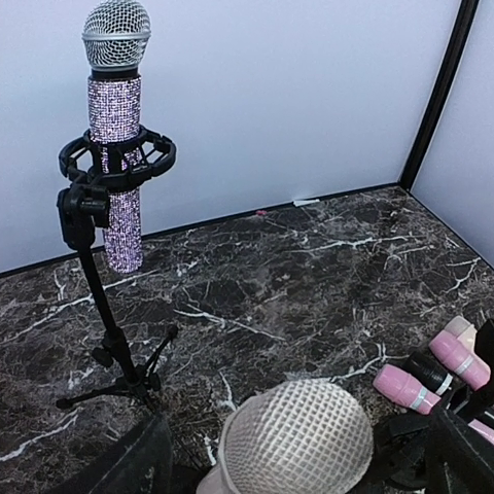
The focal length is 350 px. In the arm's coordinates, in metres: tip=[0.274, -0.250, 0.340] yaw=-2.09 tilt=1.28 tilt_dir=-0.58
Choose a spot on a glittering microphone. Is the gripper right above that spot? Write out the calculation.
Glittering microphone: at (297, 437)
Where the gripper would land: (299, 435)
Error right in the image ≈ -0.001 m
Error up in the image ≈ 0.000 m
Image right, in the arm's axes = (cos(yaw), sin(yaw)) = (cos(-2.09), sin(-2.09)) = (-0.496, -0.868)
Image up, in the arm's axes = (-sin(yaw), cos(yaw)) = (0.868, -0.496)
Move = error right * image right + error up * image up = -0.001 * (-0.496, -0.868) + 0.000 * (0.868, -0.496) = (0.000, 0.001) m
Target = tip + move = (0.274, -0.250) + (0.000, 0.001) = (0.274, -0.249) m
Distance to move = sqrt(0.000^2 + 0.001^2) = 0.001 m
Lined up (within 0.02 m)? 0.001 < 0.02, so yes
